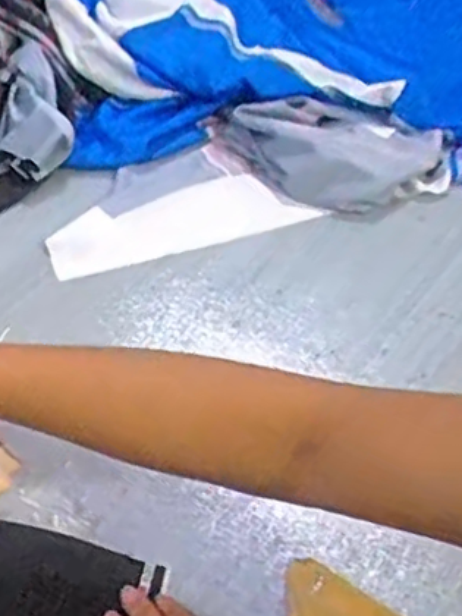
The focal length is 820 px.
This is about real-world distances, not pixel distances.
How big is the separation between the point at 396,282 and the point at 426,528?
33.9 centimetres

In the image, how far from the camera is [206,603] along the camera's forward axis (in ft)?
1.56

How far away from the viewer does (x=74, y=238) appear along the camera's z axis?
27.54 inches

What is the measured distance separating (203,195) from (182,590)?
0.39m

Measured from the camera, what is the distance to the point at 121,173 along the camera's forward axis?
768 mm

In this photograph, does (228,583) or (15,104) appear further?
(15,104)

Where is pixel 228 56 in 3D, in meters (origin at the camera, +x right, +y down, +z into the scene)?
(-0.004, -0.252, 0.832)

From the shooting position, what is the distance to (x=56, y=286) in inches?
25.98

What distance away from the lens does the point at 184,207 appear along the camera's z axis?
0.75 meters

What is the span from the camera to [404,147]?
2.549 feet

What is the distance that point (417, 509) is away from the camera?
361 mm

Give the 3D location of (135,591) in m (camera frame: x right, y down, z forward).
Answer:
(-0.056, 0.168, 0.473)

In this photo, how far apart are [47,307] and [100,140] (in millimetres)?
226

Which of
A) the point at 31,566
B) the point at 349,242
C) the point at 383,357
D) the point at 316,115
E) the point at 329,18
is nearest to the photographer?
the point at 31,566

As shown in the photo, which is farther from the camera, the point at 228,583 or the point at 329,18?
the point at 329,18

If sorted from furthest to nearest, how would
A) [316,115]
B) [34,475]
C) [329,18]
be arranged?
[329,18]
[316,115]
[34,475]

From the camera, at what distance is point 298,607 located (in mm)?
474

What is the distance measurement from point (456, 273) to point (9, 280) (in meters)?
0.37

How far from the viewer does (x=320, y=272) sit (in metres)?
0.68

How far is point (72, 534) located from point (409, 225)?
1.326ft

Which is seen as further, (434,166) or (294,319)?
(434,166)

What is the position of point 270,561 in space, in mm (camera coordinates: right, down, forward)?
(24, 154, 495)

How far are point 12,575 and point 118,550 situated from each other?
6.6 cm
